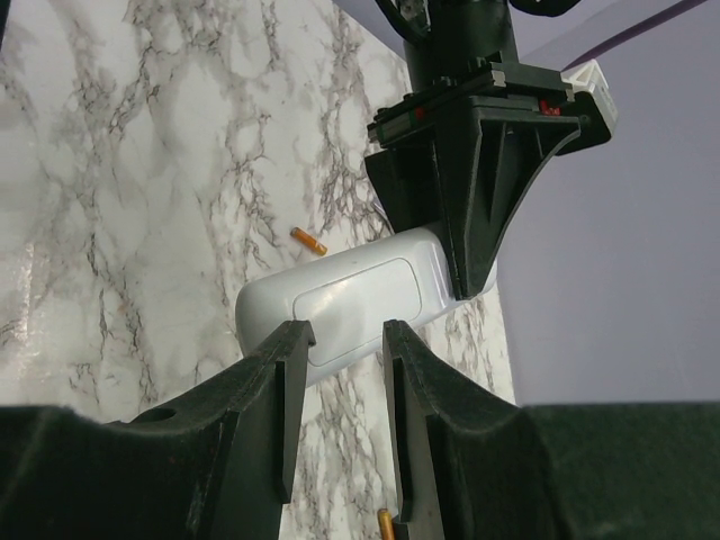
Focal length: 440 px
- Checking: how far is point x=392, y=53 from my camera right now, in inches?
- Close to 28.1 inches.
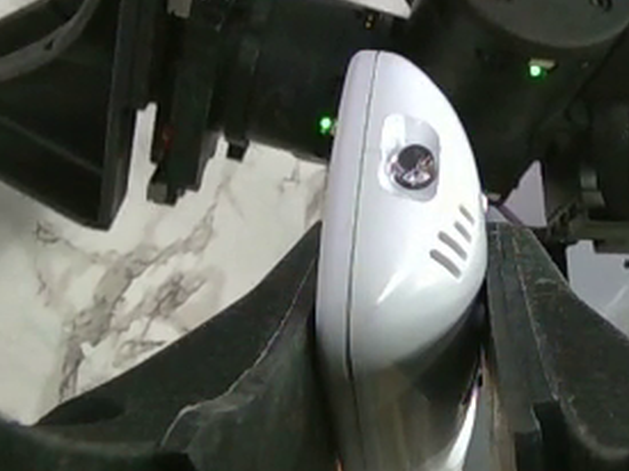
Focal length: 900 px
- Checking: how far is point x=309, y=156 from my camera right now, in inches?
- Close to 12.1 inches.
